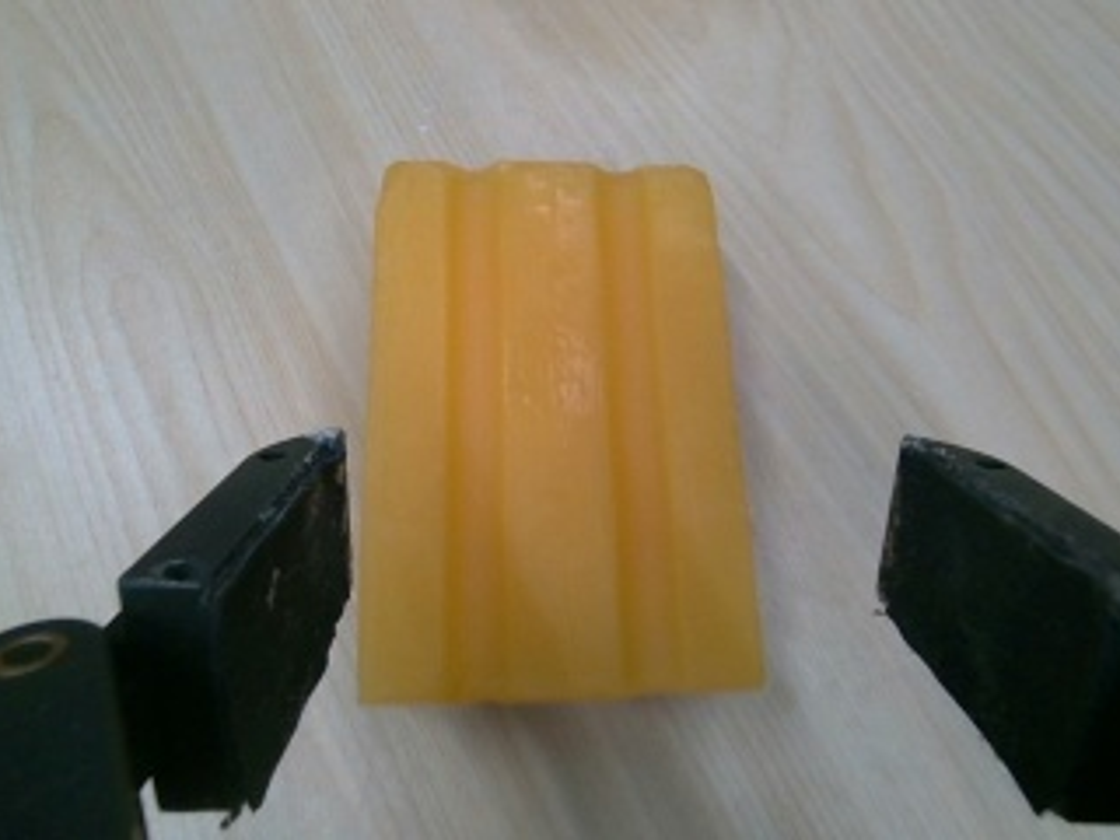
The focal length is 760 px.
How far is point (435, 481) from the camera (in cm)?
13.7
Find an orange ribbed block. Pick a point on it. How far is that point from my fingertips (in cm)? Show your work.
Where the fingertips would meet: pixel (601, 464), depth: about 11.2 cm
Orange ribbed block: pixel (554, 568), depth: about 13.6 cm
Ahead = object depth - fingertip depth = 13.6 - 11.2 = 2.4 cm
Right of the fingertips: about -0.6 cm
Down from the fingertips: about 2.0 cm
Distance = sqrt(ahead^2 + right^2 + down^2) = sqrt(2.4^2 + (-0.6)^2 + 2.0^2) = 3.2 cm
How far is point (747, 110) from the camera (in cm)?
20.1
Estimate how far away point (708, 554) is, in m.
0.14
